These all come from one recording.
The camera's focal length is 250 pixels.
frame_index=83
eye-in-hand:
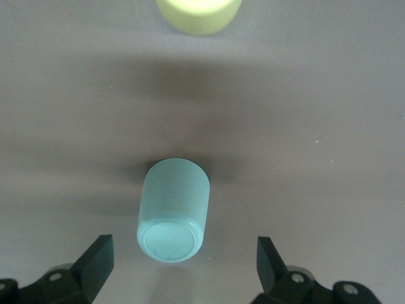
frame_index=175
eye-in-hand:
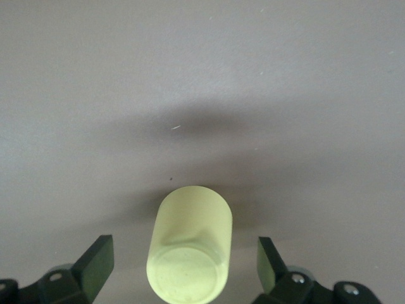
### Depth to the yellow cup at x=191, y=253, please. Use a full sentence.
The photo places the yellow cup at x=191, y=253 at a depth of 6.1 inches.

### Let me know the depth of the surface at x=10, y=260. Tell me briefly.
The surface at x=10, y=260 is at a depth of 10.1 inches.

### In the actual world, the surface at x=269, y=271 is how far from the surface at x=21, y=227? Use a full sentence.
The distance of the surface at x=269, y=271 from the surface at x=21, y=227 is about 10.2 inches.

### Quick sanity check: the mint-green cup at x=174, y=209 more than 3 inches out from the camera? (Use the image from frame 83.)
Yes

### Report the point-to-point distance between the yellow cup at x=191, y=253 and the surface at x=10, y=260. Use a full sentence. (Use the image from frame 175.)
Going straight from the yellow cup at x=191, y=253 to the surface at x=10, y=260 covers 8.9 inches.

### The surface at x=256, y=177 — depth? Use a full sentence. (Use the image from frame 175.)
Seen from the camera, the surface at x=256, y=177 lies at a depth of 9.3 inches.

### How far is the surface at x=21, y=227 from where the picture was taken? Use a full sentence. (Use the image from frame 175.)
The distance from the camera to the surface at x=21, y=227 is 9.9 inches.

